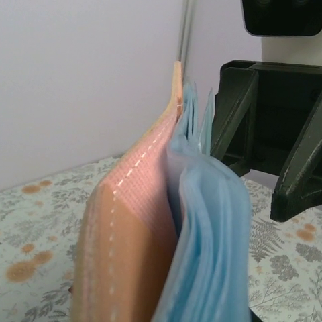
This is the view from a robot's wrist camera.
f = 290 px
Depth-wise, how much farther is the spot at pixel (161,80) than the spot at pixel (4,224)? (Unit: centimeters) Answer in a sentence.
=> The spot at pixel (161,80) sits deeper in the scene than the spot at pixel (4,224), by 38.0 centimetres.
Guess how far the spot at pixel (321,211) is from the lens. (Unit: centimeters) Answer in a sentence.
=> The distance from the camera to the spot at pixel (321,211) is 74.7 centimetres.
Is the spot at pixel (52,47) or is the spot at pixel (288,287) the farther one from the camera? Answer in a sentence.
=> Comparing the spot at pixel (288,287) and the spot at pixel (52,47), the more distant object is the spot at pixel (52,47).
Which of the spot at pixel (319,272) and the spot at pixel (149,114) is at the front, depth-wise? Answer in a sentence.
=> Between the spot at pixel (319,272) and the spot at pixel (149,114), the lens is nearest to the spot at pixel (319,272).
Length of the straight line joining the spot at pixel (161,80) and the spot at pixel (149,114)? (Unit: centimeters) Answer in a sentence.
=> Measured point to point, the spot at pixel (161,80) and the spot at pixel (149,114) are 12.3 centimetres apart.
